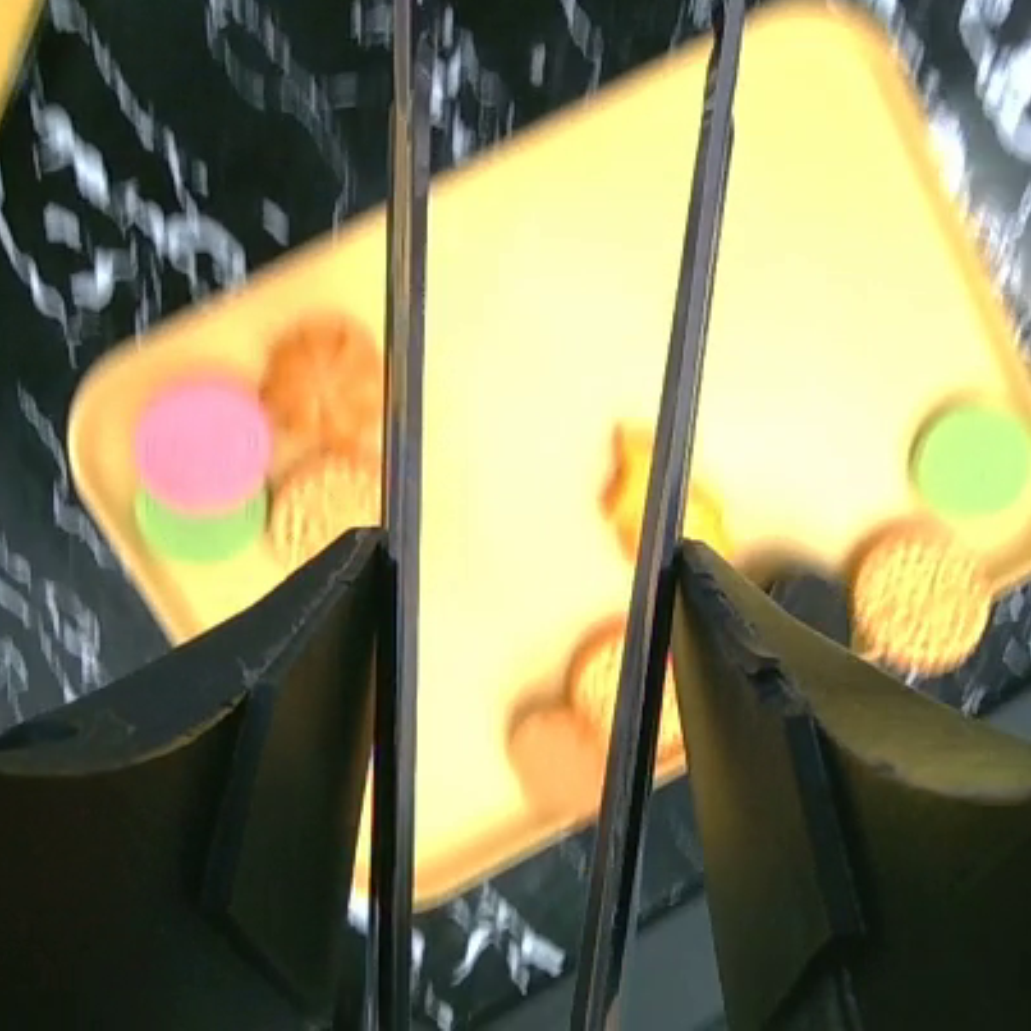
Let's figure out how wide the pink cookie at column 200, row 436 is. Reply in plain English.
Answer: From the image, the width of the pink cookie at column 200, row 436 is estimated at 42 mm.
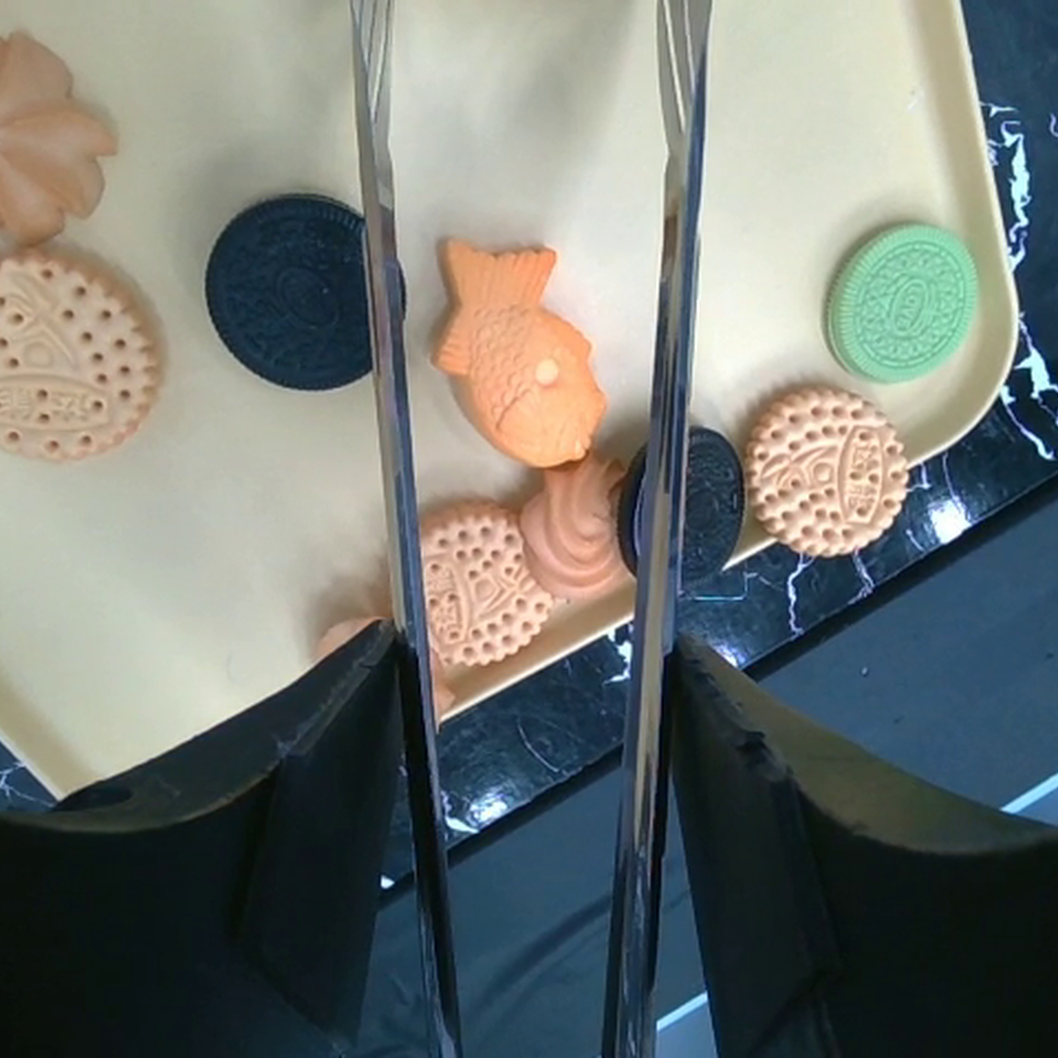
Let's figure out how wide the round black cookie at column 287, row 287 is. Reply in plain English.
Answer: From the image, the width of the round black cookie at column 287, row 287 is estimated at 36 mm.
